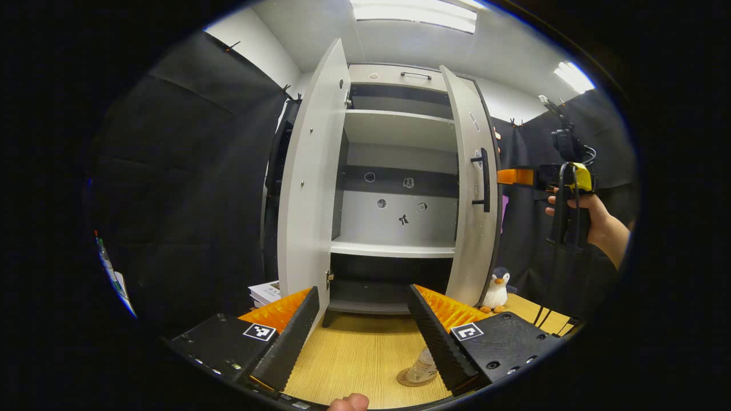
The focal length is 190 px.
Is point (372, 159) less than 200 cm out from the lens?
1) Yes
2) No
1) Yes
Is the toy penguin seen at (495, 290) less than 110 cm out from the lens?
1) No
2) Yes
2) Yes
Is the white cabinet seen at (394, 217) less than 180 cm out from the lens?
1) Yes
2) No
1) Yes
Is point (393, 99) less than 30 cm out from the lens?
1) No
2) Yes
1) No
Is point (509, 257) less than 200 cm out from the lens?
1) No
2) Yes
2) Yes
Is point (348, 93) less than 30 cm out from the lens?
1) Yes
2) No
2) No
